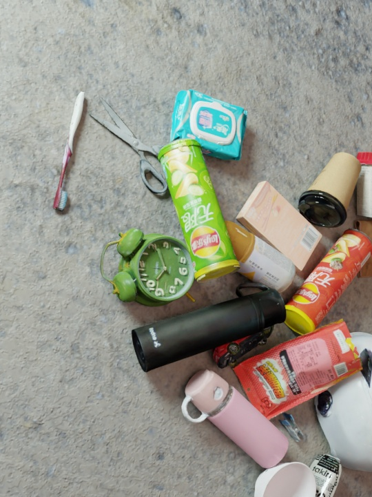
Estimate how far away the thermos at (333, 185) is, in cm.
116.8
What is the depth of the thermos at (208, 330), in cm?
100.9
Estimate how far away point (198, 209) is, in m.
0.944
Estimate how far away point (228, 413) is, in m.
1.000
